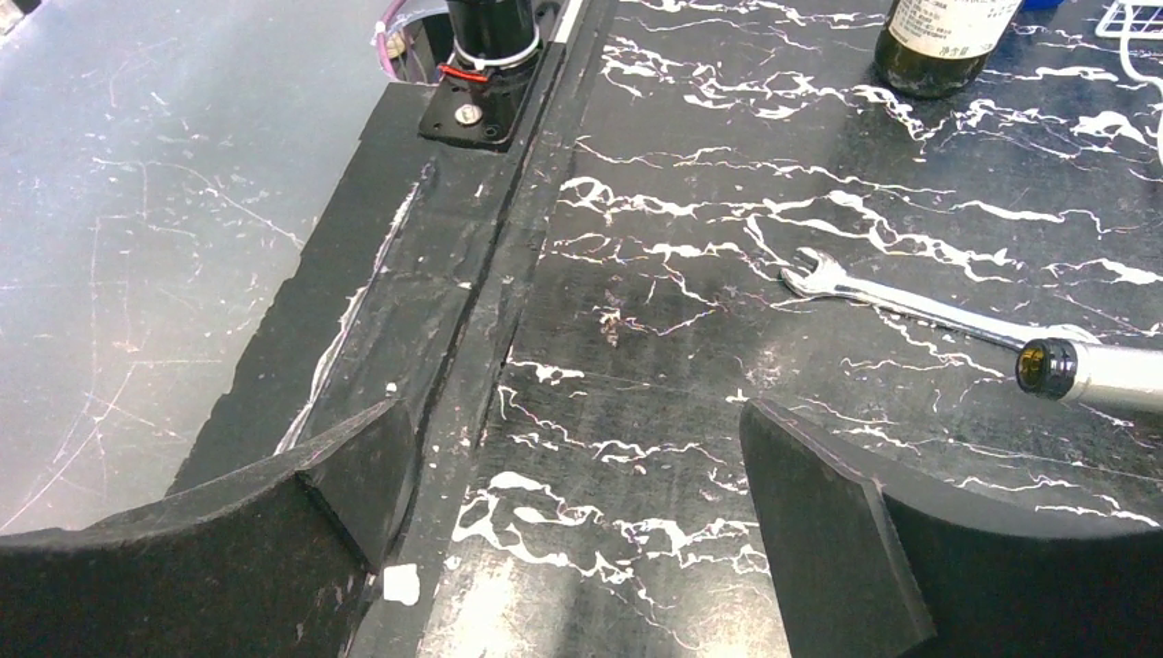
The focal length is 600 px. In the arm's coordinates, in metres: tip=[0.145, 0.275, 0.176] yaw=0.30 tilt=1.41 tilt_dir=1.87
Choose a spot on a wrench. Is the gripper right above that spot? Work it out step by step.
Wrench: pixel (830, 281)
Where the gripper would land: (586, 543)
Error right in the image ~ 0.147 m
Error up in the image ~ 0.143 m
Image right, in the arm's axes = (cos(yaw), sin(yaw)) = (cos(0.30), sin(0.30)) = (0.955, 0.296)
Image up, in the arm's axes = (-sin(yaw), cos(yaw)) = (-0.296, 0.955)
Move = error right * image right + error up * image up = 0.147 * (0.955, 0.296) + 0.143 * (-0.296, 0.955) = (0.098, 0.180) m
Goal = tip + move = (0.145, 0.275) + (0.098, 0.180) = (0.243, 0.455) m
Distance to move = sqrt(0.098**2 + 0.180**2) = 0.205 m
Lined up (within 0.02 m)? 0.205 >= 0.02, so no
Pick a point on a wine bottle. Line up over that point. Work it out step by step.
Wine bottle: pixel (938, 40)
Where the gripper would land: (586, 543)
Error right in the image ~ 0.235 m
Error up in the image ~ 0.297 m
Image right, in the arm's axes = (cos(yaw), sin(yaw)) = (cos(0.30), sin(0.30)) = (0.955, 0.296)
Image up, in the arm's axes = (-sin(yaw), cos(yaw)) = (-0.296, 0.955)
Move = error right * image right + error up * image up = 0.235 * (0.955, 0.296) + 0.297 * (-0.296, 0.955) = (0.137, 0.353) m
Goal = tip + move = (0.145, 0.275) + (0.137, 0.353) = (0.282, 0.628) m
Distance to move = sqrt(0.137**2 + 0.353**2) = 0.379 m
Already lined up (within 0.02 m)? 0.379 >= 0.02, so no
